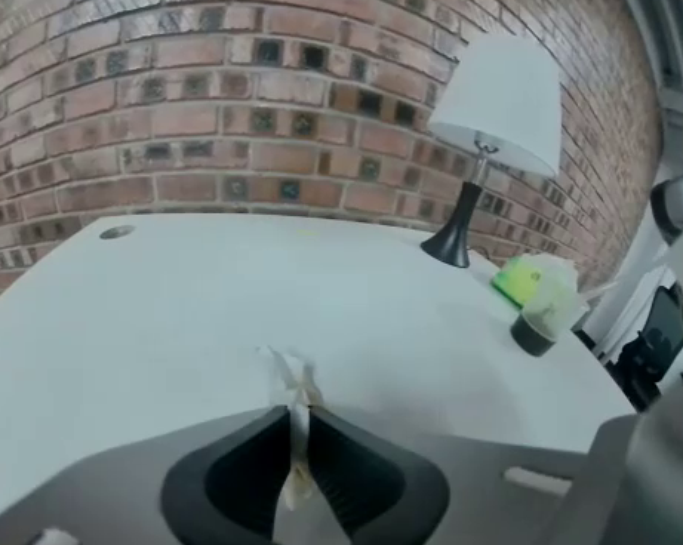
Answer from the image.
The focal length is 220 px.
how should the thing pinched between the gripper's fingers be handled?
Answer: hold it with a light grip and move it gently, since it looks thin and flimsy and could tear.
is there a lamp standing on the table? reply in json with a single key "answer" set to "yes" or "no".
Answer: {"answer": "yes"}
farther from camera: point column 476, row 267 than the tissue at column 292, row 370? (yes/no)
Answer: yes
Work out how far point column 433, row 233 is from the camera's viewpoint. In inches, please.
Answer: about 21.3 in
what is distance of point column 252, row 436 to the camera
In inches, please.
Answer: about 2.6 in
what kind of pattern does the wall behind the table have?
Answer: it has rows of reddish bricks with pale mortar lines and scattered darker patches.
